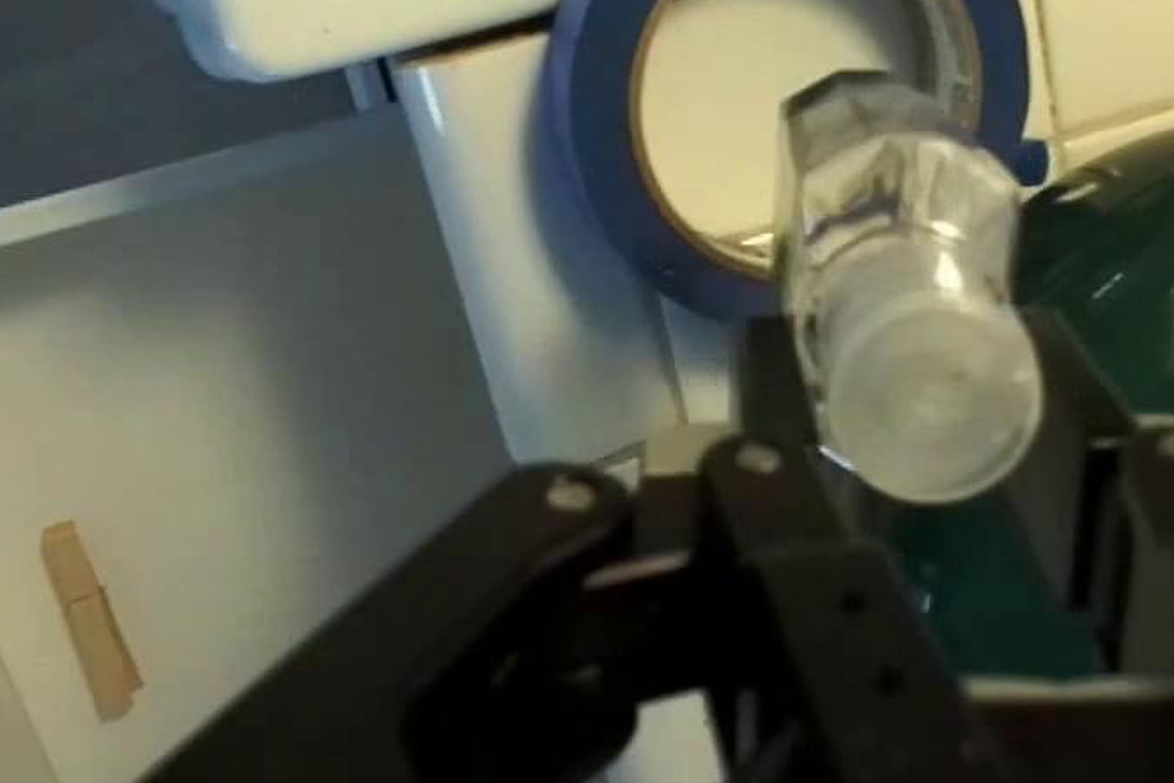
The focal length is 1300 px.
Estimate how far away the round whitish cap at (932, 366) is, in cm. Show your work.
Physical span ≈ 2.5 cm
Edge pixels: (932, 291), (932, 502)
Apparent span = 502 - 291 = 211 px
Distance from the camera = focal length · physical span / apparent span = 1300 · 2.5 / 211 = 15.4 cm
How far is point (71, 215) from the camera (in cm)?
37.6
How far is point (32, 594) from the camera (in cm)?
46.6
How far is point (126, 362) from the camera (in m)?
0.455
